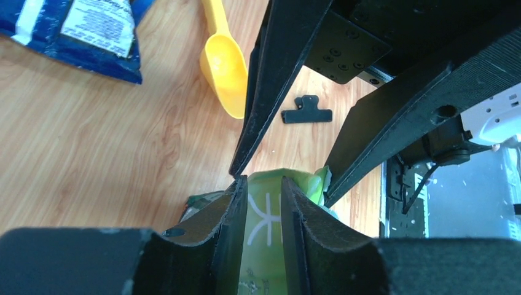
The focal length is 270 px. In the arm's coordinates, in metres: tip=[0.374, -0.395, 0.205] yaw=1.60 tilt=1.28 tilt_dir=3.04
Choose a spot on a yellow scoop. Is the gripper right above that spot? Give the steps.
Yellow scoop: pixel (223, 64)
Where the gripper would land: (262, 181)
Gap right in the picture ≈ 0.014 m, ignoring height (the point only appears left of the landing spot because of the viewpoint)
Gap up in the picture ≈ 0.200 m
Picture right, in the arm's axes = (cos(yaw), sin(yaw)) = (cos(1.60), sin(1.60)) = (-0.029, 1.000)
Picture up, in the arm's axes = (-sin(yaw), cos(yaw)) = (-1.000, -0.029)
Move = gap right × picture right + gap up × picture up = 0.014 × (-0.029, 1.000) + 0.200 × (-1.000, -0.029) = (-0.200, 0.008) m
New position = tip + move = (0.374, -0.395) + (-0.200, 0.008) = (0.174, -0.387) m
Length of the move = √((-0.200)² + 0.008²) = 0.200 m
Lined up (within 0.02 m)? 0.200 ≥ 0.02, so no
